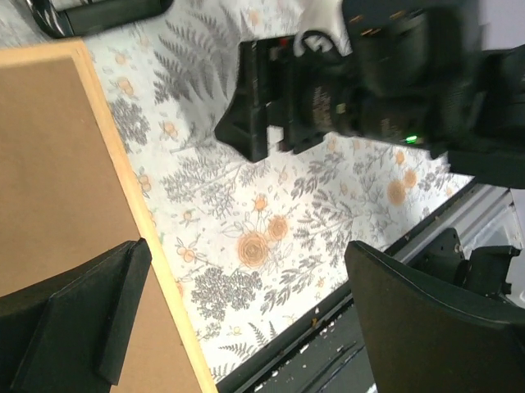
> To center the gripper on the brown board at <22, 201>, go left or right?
left
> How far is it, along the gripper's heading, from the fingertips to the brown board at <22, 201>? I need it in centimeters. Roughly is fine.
around 10 centimeters
